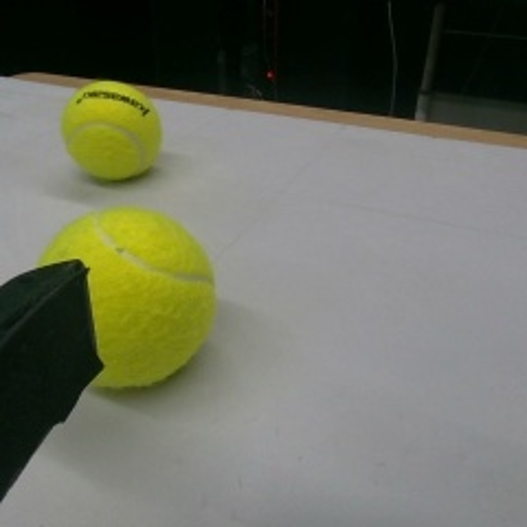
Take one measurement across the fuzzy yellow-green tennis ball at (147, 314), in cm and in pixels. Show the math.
True size ≈ 6.2 cm
Opposite edges: (102, 212), (173, 372)
Size in pixels = √((173 − 102)² + (372 − 212)²) = 175 px
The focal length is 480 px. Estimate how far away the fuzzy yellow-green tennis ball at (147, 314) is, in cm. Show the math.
Distance = focal length × true size ÷ size in pixels = 480 × 6.2 ÷ 175 = 17.0 cm
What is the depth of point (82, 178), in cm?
34.3
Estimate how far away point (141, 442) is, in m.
0.167
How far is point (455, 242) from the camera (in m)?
0.275
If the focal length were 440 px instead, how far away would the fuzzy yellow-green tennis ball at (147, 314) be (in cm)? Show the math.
Distance = focal length × true size ÷ size in pixels = 440 × 6.2 ÷ 175 = 15.6 cm
